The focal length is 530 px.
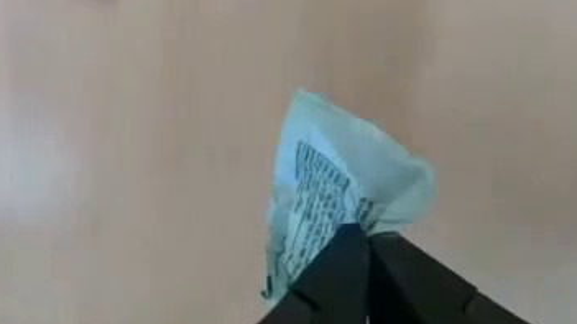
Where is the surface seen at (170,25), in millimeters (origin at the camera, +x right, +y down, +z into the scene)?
(-36, -42, 164)

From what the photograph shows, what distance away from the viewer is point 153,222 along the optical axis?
178 mm

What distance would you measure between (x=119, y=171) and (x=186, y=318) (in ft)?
0.176

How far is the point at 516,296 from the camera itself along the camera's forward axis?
0.457 ft

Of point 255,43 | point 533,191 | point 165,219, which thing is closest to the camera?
point 533,191

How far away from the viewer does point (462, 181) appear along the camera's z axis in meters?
0.139

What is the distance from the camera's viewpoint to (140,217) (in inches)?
7.09

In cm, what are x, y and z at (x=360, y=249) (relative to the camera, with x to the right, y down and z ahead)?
(1.3, 1.5, 9.2)

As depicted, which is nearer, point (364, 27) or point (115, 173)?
point (364, 27)

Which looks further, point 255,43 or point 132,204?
point 132,204

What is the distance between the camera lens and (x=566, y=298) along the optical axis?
0.441 ft

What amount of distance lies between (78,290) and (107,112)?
0.067m

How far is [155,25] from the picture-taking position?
16.6cm

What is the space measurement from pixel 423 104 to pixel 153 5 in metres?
0.087

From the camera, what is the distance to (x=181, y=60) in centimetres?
16.4

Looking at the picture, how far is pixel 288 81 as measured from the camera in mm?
153

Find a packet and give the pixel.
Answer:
(332,191)

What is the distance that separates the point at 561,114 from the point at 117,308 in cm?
15.5
